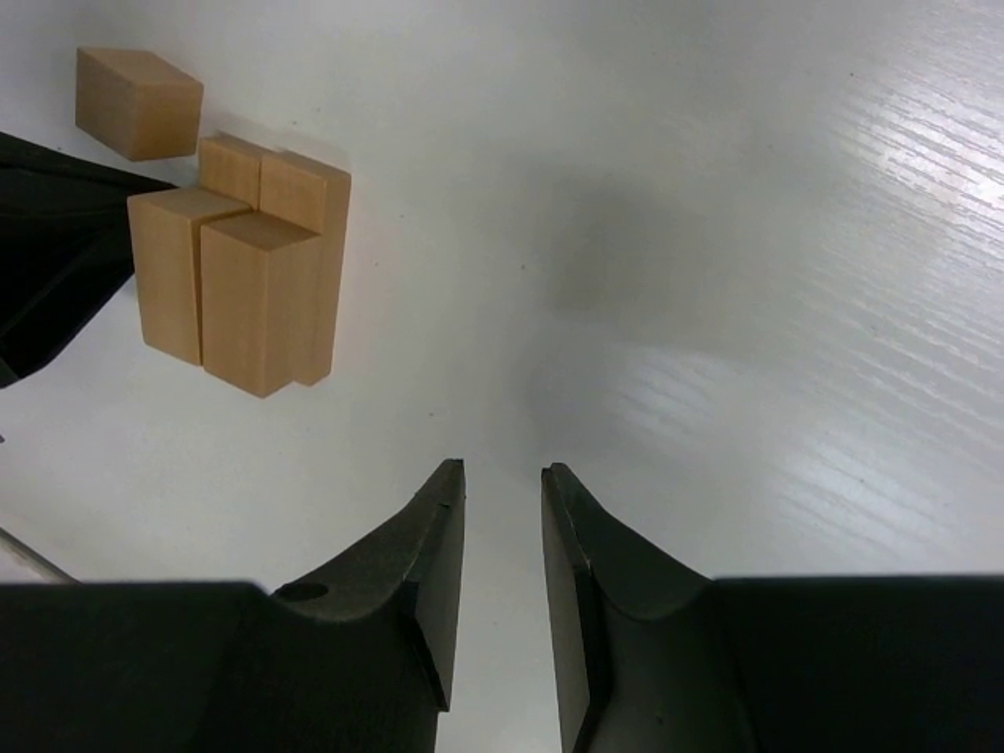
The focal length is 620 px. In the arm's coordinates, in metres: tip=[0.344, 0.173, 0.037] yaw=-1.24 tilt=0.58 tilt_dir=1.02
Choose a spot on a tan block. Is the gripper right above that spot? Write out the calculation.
Tan block: pixel (259, 259)
Spot straight below the gripper: (568, 388)
Gap right in the image ~ -0.080 m
Gap up in the image ~ 0.042 m
Image right, in the arm's axes = (cos(yaw), sin(yaw)) = (cos(-1.24), sin(-1.24)) = (0.325, -0.946)
Image up, in the arm's axes = (-sin(yaw), cos(yaw)) = (0.946, 0.325)
Move = gap right * image right + gap up * image up = -0.080 * (0.325, -0.946) + 0.042 * (0.946, 0.325) = (0.014, 0.089) m
Target = tip + move = (0.344, 0.173) + (0.014, 0.089) = (0.358, 0.262) m
Length of the move = sqrt(0.014**2 + 0.089**2) = 0.090 m
Lined up (within 0.02 m)? 0.090 >= 0.02, so no
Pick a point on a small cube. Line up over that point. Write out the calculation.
Small cube: pixel (228, 160)
Spot straight below the gripper: (568, 388)
Gap right in the image ~ -0.109 m
Gap up in the image ~ 0.066 m
Image right, in the arm's axes = (cos(yaw), sin(yaw)) = (cos(-1.24), sin(-1.24)) = (0.325, -0.946)
Image up, in the arm's axes = (-sin(yaw), cos(yaw)) = (0.946, 0.325)
Move = gap right * image right + gap up * image up = -0.109 * (0.325, -0.946) + 0.066 * (0.946, 0.325) = (0.027, 0.125) m
Target = tip + move = (0.344, 0.173) + (0.027, 0.125) = (0.371, 0.298) m
Length of the move = sqrt(0.027**2 + 0.125**2) = 0.128 m
Lined up before moving (within 0.02 m)? 0.128 >= 0.02, so no
